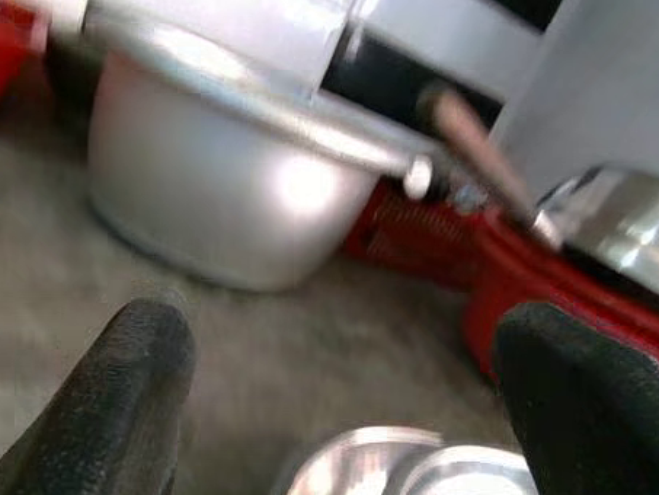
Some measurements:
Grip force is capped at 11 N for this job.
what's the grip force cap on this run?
The grip force cap is 11 N.
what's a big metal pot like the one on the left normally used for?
It's normally used for cooking or holding food.
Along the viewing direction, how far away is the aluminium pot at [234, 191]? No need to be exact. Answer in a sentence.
From the viewpoint of this photo, the aluminium pot at [234, 191] is 13 in away.
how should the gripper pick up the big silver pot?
by the rim, keeping it level
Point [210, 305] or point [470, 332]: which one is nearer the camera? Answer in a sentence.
Comparing how far point [210, 305] and point [470, 332] are from the camera, the nearer is point [210, 305].
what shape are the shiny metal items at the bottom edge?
round
